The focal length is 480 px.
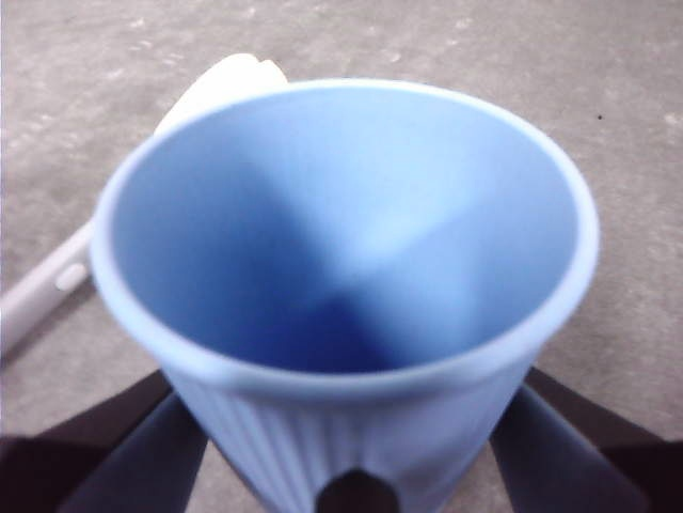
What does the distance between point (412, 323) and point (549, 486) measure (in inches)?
2.01

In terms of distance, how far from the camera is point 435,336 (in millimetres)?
127

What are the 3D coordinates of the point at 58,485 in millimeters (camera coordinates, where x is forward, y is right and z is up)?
(65, -39, -31)

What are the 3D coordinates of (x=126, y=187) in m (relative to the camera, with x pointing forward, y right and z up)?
(0.079, -0.037, 0.011)

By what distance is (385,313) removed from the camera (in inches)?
5.33

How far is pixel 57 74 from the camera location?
14.96 inches

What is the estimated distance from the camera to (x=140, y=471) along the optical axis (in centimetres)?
8.6

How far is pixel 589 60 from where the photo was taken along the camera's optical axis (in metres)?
0.322

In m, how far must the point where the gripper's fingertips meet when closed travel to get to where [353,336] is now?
0.009

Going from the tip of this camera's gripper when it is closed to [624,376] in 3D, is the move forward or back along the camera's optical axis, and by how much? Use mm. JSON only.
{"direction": "forward", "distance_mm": 56}

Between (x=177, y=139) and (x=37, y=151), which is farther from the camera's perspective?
(x=37, y=151)

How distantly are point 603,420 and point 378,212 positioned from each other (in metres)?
0.065

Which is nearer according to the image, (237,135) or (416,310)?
(237,135)

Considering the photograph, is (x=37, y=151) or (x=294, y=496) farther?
(x=37, y=151)

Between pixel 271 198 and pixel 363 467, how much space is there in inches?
2.59

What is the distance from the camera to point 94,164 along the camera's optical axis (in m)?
0.304

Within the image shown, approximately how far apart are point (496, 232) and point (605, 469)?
0.046 m

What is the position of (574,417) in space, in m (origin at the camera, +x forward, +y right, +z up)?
(0.089, 0.042, -0.030)

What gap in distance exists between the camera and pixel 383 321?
0.137 m

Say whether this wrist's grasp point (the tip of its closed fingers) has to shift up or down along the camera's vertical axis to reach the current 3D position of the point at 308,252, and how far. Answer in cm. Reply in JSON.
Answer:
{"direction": "up", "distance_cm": 2.6}

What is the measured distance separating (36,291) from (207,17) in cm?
29.6

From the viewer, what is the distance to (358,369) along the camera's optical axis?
14.9 centimetres

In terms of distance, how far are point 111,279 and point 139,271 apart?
1.5 centimetres

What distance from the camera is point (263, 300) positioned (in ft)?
0.411

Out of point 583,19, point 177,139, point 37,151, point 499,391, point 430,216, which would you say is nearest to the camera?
point 499,391

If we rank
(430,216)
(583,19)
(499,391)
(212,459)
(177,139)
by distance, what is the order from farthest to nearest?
(583,19) > (212,459) > (430,216) > (177,139) > (499,391)

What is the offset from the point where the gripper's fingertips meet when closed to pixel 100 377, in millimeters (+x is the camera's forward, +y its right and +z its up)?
(78, -109, -28)
